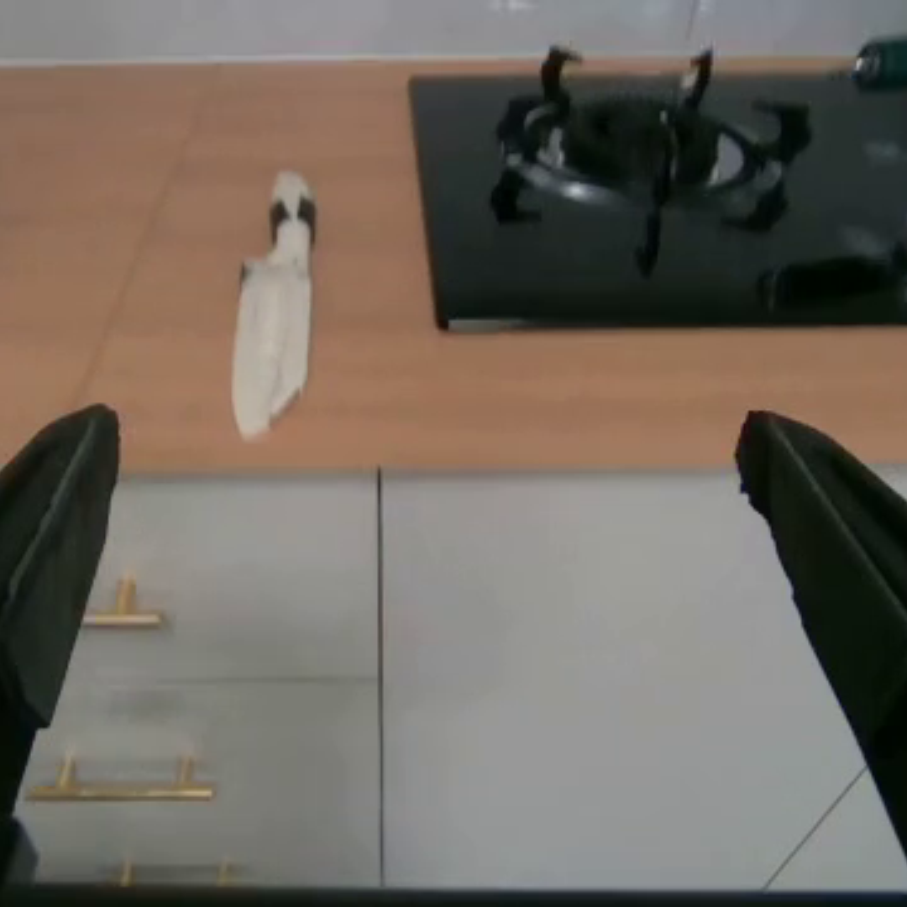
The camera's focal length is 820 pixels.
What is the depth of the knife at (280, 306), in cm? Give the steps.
True size ≈ 4.2 cm
Edges: (238, 304), (311, 308)
Size in pixels = sqrt((311 - 238)^2 + (308 - 304)^2) = 73 px
Depth = focal length * true size / size in pixels = 820 * 4.2 / 73 = 47.2 cm
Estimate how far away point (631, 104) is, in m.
0.637
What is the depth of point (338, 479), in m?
0.426
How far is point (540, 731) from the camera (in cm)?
63.9
